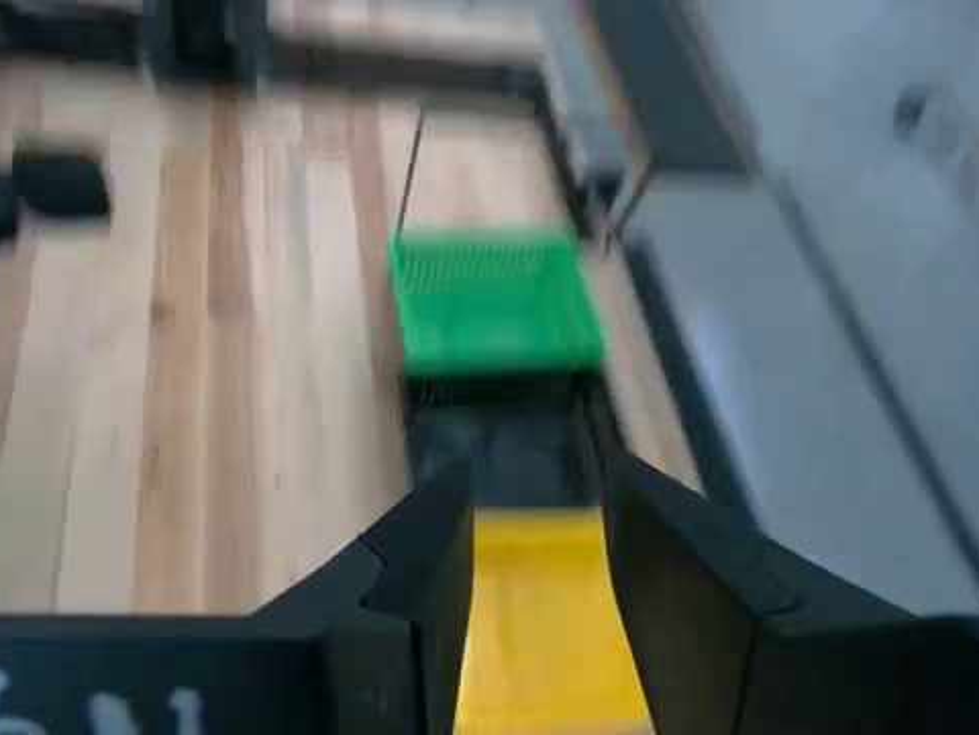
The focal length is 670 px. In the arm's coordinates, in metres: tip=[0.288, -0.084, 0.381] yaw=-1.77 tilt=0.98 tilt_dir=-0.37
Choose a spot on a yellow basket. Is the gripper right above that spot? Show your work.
Yellow basket: pixel (547, 680)
Where the gripper would land: (345, 731)
Gap right in the picture: about 0.117 m
Gap up in the picture: about 0.025 m
Picture right, in the arm's axes = (cos(yaw), sin(yaw)) = (cos(-1.77), sin(-1.77)) = (-0.198, -0.980)
Picture up, in the arm's axes = (-sin(yaw), cos(yaw)) = (0.980, -0.198)
Move = gap right * picture right + gap up * picture up = 0.117 * (-0.198, -0.980) + 0.025 * (0.980, -0.198) = (0.001, -0.120) m
Target = tip + move = (0.288, -0.084) + (0.001, -0.120) = (0.289, -0.204) m
Length of the move = sqrt(0.001^2 + (-0.120)^2) = 0.120 m
Lined up (within 0.02 m)? 0.120 >= 0.02, so no
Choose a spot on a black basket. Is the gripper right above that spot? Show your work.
Black basket: pixel (525, 427)
Where the gripper would land: (345, 731)
Gap right in the picture: about 0.113 m
Gap up in the picture: about 0.209 m
Picture right, in the arm's axes = (cos(yaw), sin(yaw)) = (cos(-1.77), sin(-1.77)) = (-0.198, -0.980)
Picture up, in the arm's axes = (-sin(yaw), cos(yaw)) = (0.980, -0.198)
Move = gap right * picture right + gap up * picture up = 0.113 * (-0.198, -0.980) + 0.209 * (0.980, -0.198) = (0.182, -0.152) m
Target = tip + move = (0.288, -0.084) + (0.182, -0.152) = (0.470, -0.236) m
Length of the move = sqrt(0.182^2 + (-0.152)^2) = 0.237 m
Lined up (within 0.02 m)? 0.237 >= 0.02, so no
